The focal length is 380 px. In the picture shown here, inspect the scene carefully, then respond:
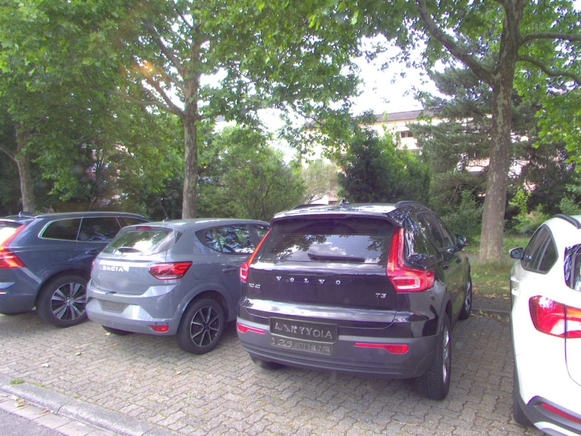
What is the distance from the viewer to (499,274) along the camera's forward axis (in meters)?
7.96

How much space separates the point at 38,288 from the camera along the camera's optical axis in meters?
5.56

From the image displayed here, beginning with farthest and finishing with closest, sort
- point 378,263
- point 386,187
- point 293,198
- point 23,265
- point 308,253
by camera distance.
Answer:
point 293,198 → point 386,187 → point 23,265 → point 308,253 → point 378,263

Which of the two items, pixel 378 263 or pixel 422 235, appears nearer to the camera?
pixel 378 263

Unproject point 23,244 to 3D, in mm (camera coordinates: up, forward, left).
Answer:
(-349, 5450, 3599)

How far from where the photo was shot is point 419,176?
51.4 feet

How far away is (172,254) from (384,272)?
254 cm

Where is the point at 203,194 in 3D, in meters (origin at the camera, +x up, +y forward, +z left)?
(1.95, 34.17, 7.52)

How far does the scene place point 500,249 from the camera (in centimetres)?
827

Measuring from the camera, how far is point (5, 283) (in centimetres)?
541

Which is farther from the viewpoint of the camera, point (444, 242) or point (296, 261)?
point (444, 242)

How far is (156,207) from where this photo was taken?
34339mm

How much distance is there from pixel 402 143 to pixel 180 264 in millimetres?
16087

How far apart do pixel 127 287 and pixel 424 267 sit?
10.3 ft

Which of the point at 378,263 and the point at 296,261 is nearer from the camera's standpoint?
the point at 378,263

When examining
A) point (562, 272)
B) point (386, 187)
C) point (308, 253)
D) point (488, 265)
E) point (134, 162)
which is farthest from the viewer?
point (134, 162)

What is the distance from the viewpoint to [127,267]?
4.34m

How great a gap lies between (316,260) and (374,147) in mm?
13376

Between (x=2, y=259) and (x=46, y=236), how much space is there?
1.94 feet

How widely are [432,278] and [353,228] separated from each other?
710 mm

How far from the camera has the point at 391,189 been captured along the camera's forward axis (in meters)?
15.2

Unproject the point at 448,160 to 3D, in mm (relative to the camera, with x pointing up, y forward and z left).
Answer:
(3446, 23340, -9812)

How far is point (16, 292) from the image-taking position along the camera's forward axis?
212 inches
